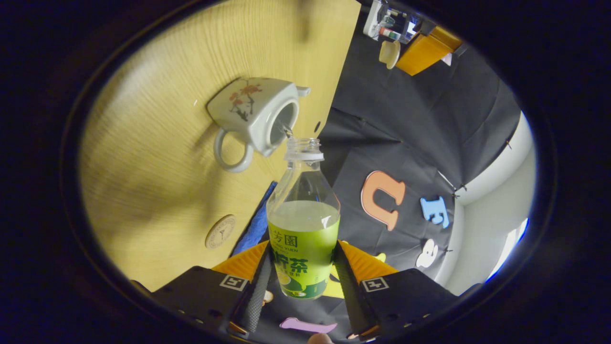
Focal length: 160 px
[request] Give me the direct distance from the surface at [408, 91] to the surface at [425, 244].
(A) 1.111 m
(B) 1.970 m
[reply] A
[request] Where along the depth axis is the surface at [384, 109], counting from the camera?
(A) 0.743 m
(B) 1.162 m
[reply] A
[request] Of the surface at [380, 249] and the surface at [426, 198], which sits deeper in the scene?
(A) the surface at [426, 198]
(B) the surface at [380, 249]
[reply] A
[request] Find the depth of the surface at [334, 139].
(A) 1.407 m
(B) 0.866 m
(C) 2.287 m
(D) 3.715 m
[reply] B
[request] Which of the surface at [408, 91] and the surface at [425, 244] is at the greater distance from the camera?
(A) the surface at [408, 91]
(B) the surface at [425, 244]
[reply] B
